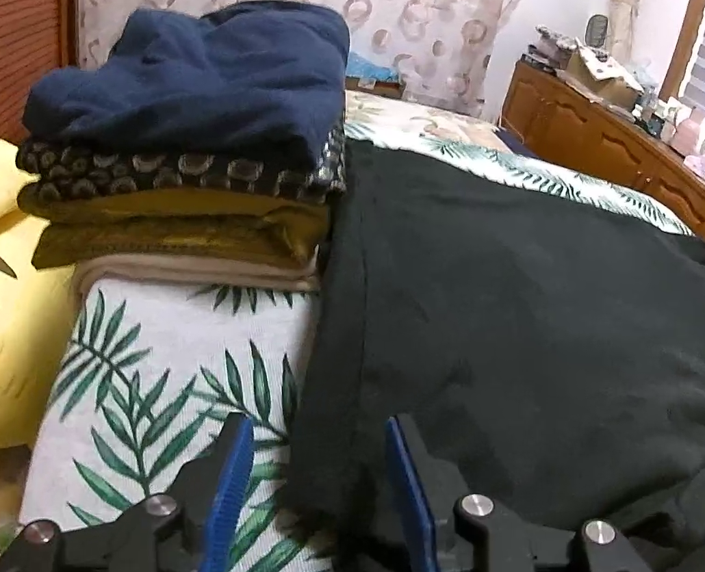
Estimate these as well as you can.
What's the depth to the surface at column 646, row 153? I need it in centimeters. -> About 129.4 centimeters from the camera.
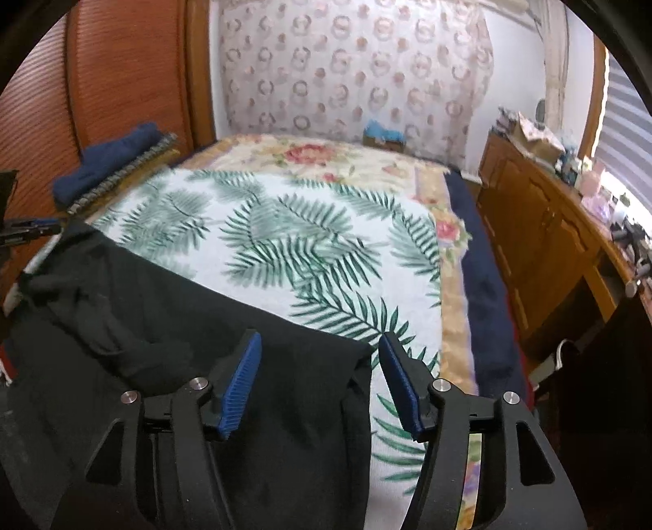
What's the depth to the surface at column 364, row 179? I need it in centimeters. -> About 101.7 centimeters from the camera.
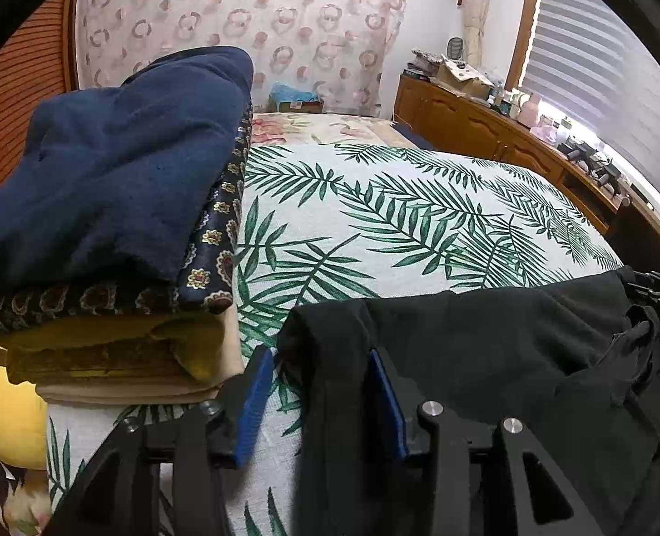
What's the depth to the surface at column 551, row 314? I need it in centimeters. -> About 16.1 centimeters from the camera.
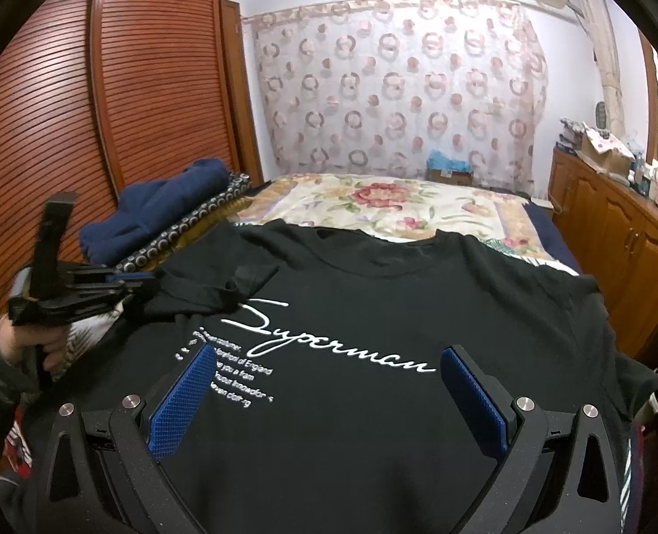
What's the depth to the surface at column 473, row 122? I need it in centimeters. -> About 152.8 centimeters from the camera.
